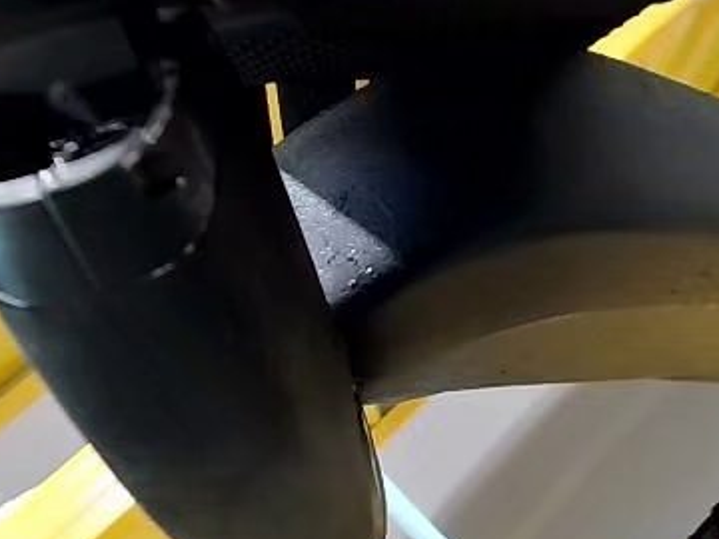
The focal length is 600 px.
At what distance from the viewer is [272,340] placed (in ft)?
0.235

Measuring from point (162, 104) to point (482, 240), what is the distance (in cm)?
4.3

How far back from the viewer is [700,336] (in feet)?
0.347

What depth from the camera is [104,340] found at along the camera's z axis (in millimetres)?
64

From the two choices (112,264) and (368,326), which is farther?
(368,326)

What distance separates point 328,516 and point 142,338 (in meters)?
0.040

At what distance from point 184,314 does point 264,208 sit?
0.016 meters

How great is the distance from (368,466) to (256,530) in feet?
0.066

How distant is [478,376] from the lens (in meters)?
0.095

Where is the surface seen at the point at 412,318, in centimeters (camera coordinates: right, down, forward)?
(0.7, 0.7, 8.5)

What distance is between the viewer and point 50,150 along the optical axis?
6.3 centimetres

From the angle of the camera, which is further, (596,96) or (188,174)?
(596,96)

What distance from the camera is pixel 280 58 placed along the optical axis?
6.9cm

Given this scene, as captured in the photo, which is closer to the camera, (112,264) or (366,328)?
(112,264)

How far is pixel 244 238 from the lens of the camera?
0.069 metres

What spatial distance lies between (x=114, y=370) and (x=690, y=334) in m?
0.092

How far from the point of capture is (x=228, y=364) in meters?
0.069

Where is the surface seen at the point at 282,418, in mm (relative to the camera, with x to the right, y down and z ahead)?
(-10, 19, 75)

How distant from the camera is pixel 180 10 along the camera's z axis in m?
0.062

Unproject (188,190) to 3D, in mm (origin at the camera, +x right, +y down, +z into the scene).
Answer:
(-18, -8, 64)

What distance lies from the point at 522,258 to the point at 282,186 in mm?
34
